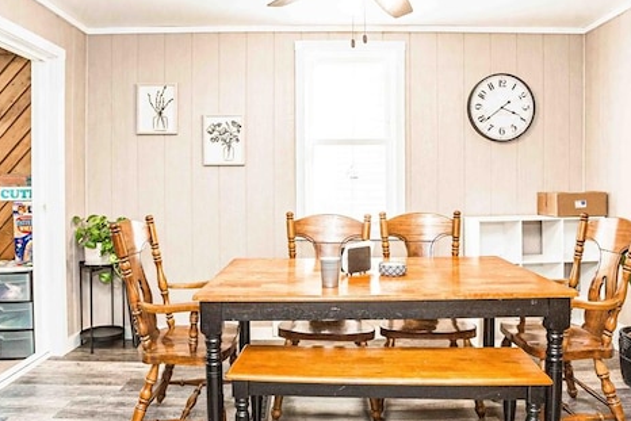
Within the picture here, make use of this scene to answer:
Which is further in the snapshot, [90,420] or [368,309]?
[90,420]

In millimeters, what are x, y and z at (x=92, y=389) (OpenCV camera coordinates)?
(-1301, 1047, 3670)

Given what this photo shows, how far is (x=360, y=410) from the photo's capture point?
10.5 feet

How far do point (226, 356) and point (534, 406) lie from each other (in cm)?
129

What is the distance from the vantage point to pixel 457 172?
193 inches

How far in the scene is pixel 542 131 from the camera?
494 cm

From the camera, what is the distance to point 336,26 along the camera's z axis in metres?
4.82

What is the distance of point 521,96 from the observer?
490 centimetres

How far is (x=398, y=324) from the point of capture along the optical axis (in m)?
3.23

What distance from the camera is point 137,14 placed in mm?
4552

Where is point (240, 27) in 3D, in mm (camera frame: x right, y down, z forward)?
(-573, -1398, 4857)

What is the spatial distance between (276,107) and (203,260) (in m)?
1.33

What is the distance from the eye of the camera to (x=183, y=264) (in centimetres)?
497

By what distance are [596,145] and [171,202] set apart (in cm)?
333

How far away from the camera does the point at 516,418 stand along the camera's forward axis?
309 cm

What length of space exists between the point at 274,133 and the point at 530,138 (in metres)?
2.03

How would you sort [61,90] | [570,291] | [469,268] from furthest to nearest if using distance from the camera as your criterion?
[61,90] > [469,268] > [570,291]

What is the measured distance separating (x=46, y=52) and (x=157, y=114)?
3.02 feet

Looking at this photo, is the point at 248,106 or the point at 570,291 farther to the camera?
the point at 248,106

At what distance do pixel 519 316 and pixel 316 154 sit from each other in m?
2.76

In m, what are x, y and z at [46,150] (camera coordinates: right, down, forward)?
(-1.87, -0.41, 4.43)

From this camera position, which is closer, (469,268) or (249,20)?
(469,268)

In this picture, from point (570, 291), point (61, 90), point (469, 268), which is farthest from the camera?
point (61, 90)
